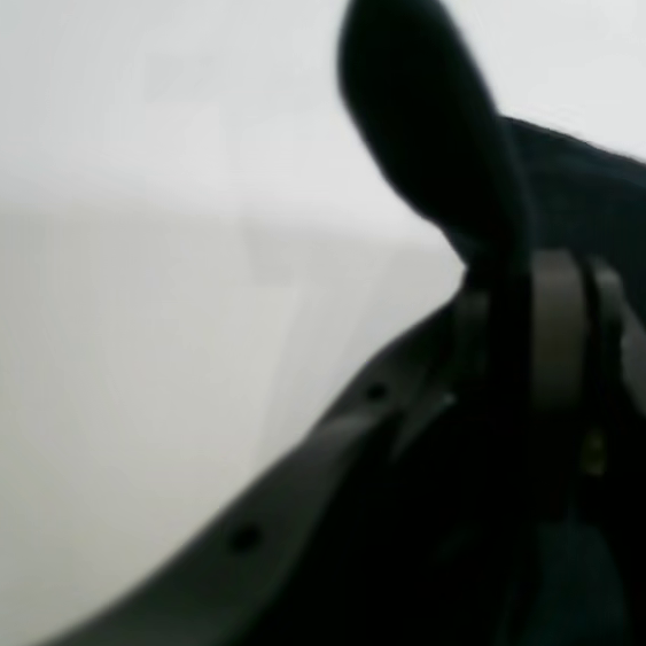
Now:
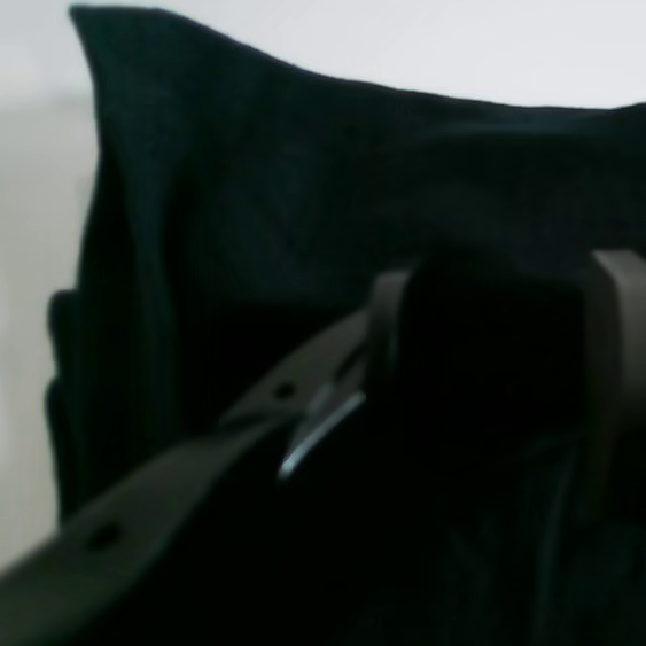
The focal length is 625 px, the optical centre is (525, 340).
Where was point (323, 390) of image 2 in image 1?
on the gripper
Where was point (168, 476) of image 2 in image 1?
on the gripper
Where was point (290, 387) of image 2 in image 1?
on the gripper
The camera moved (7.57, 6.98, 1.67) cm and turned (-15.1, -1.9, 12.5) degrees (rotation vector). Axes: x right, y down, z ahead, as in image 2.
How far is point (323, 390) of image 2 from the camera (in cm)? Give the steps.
In image 1: it moves with the camera, so can't triangulate
Estimated depth ≈ 8.9 cm
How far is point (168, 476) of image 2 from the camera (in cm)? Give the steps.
In image 1: it moves with the camera, so can't triangulate
Estimated depth ≈ 7.0 cm
